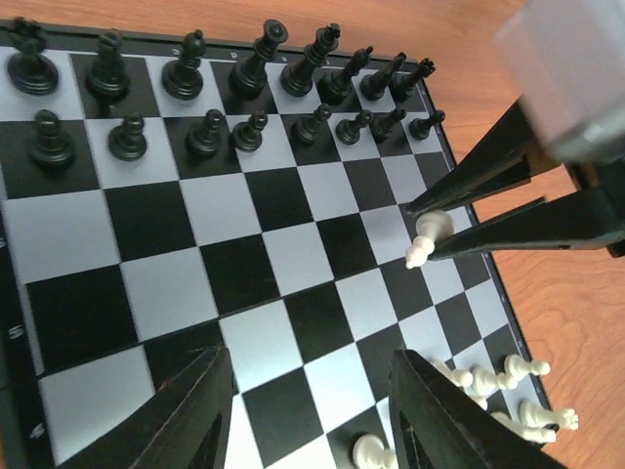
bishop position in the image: <427, 237>
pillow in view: No
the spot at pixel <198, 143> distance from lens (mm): 175
